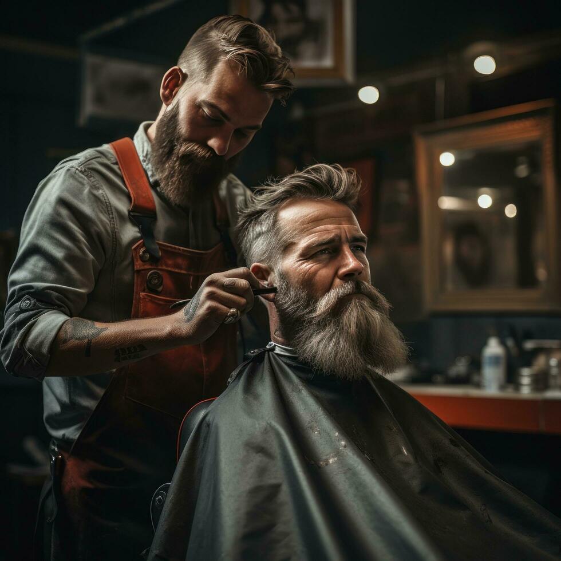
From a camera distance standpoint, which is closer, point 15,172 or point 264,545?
point 264,545

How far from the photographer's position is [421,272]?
434 centimetres

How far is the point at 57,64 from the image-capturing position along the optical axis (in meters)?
3.87

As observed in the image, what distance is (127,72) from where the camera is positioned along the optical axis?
11.7 feet

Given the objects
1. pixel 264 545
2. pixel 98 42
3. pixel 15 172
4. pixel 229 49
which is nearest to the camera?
pixel 264 545

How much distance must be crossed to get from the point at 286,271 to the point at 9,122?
2.24m

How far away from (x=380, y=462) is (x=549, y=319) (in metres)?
2.62

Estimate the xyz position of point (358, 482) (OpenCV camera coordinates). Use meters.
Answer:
(0.18, 0.48, 1.49)

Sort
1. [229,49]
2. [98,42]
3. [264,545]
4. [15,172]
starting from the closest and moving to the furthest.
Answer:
[264,545]
[229,49]
[15,172]
[98,42]

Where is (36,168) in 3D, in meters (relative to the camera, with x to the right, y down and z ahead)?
(-1.20, -0.56, 3.14)

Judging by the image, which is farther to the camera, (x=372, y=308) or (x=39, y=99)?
(x=39, y=99)

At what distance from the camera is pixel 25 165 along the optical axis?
3.16 metres

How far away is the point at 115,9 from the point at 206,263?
8.65ft

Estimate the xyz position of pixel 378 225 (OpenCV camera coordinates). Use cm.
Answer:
(69, -39, 451)

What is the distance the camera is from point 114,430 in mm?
1808

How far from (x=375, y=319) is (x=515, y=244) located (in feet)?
8.18

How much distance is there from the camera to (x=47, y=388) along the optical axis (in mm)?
1922

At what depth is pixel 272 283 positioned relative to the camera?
1.91 m

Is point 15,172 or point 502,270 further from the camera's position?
point 502,270

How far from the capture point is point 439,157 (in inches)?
168

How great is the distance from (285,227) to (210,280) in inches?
15.9

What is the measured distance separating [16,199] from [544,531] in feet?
8.88

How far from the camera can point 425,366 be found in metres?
4.26
